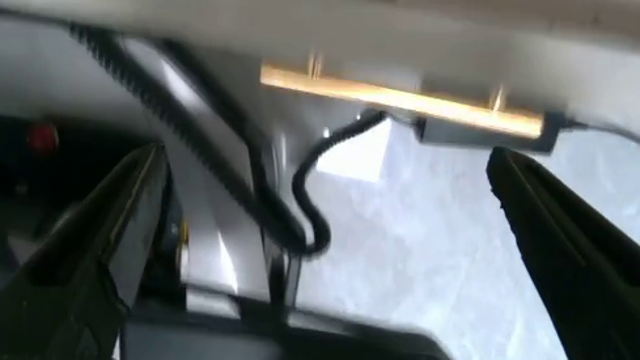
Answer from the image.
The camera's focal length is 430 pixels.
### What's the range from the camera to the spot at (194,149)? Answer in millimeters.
440

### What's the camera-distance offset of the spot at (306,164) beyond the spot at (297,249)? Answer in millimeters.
198

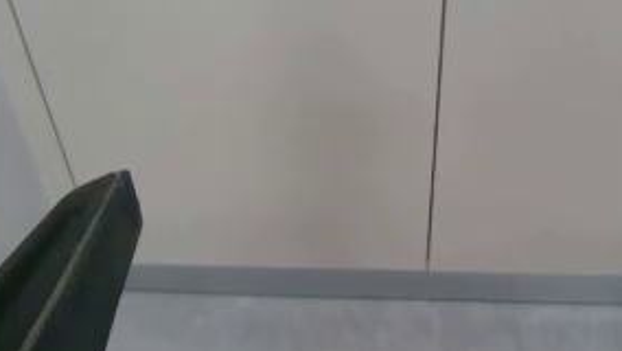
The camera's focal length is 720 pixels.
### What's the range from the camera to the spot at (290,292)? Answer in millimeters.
1037

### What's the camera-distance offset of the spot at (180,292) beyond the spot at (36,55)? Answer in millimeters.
319

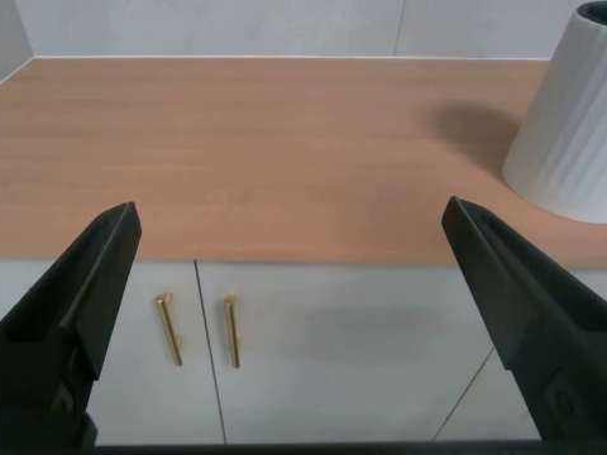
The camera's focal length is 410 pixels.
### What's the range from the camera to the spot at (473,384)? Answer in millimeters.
684

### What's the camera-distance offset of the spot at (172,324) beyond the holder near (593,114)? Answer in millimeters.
95

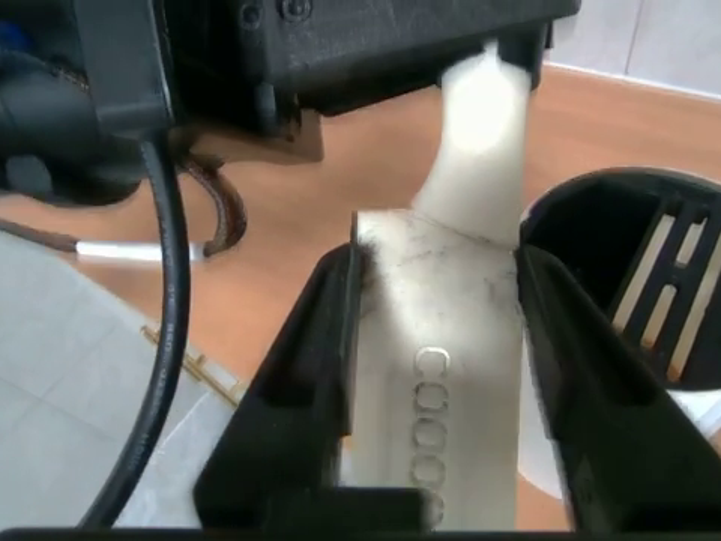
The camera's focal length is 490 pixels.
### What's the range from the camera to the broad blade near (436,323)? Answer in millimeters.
128

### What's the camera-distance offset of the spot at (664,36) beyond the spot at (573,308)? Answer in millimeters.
461

